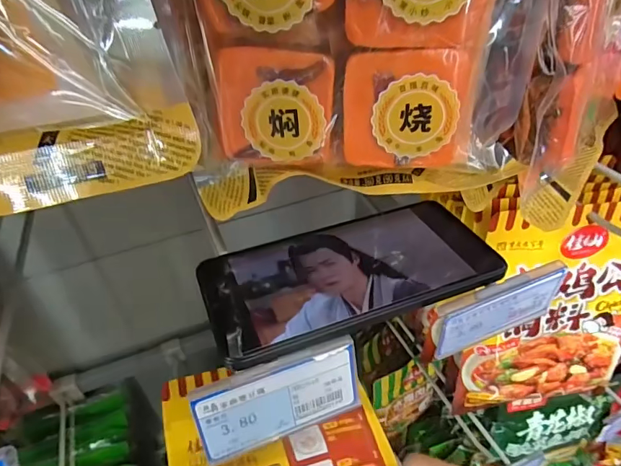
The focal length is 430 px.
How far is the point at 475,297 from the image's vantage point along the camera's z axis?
0.233 m

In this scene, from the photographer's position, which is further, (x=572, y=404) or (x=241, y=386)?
(x=572, y=404)

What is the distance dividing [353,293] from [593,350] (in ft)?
1.131

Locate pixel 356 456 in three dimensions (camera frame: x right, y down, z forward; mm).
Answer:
(37, 178, 346)

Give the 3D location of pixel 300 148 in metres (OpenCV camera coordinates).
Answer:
(-0.005, -0.042, 0.214)

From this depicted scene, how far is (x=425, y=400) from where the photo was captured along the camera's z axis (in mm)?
756

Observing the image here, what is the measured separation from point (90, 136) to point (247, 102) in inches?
3.86

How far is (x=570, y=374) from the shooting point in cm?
45.1

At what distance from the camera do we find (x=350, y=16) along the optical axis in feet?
0.586

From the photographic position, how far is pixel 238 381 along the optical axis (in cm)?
19.6

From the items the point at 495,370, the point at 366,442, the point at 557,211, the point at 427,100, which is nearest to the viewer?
the point at 427,100

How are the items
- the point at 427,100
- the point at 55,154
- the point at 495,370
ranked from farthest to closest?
the point at 495,370 > the point at 427,100 > the point at 55,154

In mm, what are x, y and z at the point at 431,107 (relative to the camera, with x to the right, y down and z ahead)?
(55, -57, 197)

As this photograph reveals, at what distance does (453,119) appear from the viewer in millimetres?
200

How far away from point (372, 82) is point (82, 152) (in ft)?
0.424

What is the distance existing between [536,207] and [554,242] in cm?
13.5

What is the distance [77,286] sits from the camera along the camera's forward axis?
0.571 m

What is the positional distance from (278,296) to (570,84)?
0.625ft

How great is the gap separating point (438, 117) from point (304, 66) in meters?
0.066

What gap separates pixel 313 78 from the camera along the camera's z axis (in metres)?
0.197

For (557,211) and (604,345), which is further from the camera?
(604,345)

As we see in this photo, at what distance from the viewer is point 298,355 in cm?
20.7

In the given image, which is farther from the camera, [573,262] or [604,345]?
[604,345]
